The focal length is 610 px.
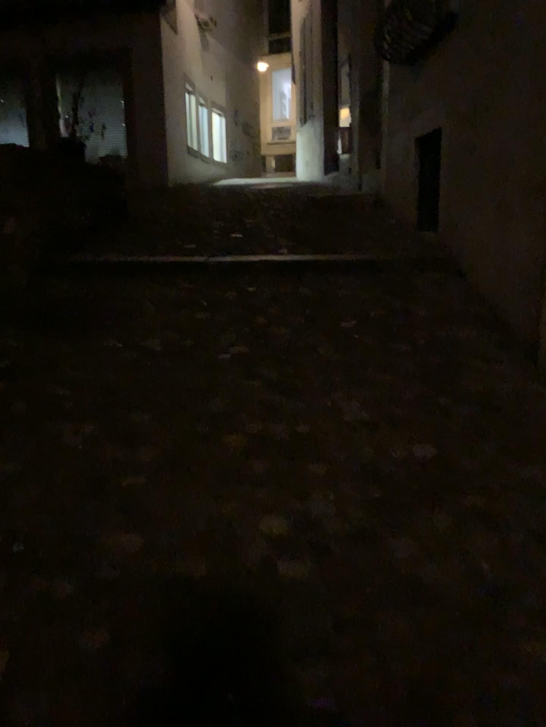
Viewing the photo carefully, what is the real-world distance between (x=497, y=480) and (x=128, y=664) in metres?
1.26

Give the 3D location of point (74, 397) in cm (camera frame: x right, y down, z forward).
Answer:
(-82, 17, 250)

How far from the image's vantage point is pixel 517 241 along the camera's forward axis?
2896 millimetres

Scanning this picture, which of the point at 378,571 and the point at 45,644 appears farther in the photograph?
the point at 378,571

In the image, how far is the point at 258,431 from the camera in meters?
2.30

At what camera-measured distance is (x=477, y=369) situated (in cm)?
270

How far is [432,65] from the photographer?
4508 mm

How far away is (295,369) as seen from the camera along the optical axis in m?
2.77

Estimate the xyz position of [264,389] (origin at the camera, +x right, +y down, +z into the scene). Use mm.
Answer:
(-32, 144, 2600)

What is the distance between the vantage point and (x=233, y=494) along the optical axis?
1.95m

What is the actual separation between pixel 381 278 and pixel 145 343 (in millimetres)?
1697

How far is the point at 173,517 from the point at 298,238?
3.39 m

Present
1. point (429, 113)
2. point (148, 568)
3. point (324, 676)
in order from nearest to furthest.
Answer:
1. point (324, 676)
2. point (148, 568)
3. point (429, 113)

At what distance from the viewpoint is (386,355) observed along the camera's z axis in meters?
2.88

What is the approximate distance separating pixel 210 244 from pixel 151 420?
8.66 feet

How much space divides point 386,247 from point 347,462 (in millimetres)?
2826

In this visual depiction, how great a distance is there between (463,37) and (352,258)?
1541 millimetres

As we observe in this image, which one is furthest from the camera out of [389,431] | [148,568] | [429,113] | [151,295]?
[429,113]

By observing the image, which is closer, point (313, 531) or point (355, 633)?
point (355, 633)

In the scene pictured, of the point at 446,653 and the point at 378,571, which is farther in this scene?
the point at 378,571

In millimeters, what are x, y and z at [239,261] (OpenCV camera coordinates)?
(-236, -675, 4336)

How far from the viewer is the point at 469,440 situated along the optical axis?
219 cm

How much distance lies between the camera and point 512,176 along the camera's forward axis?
2943mm
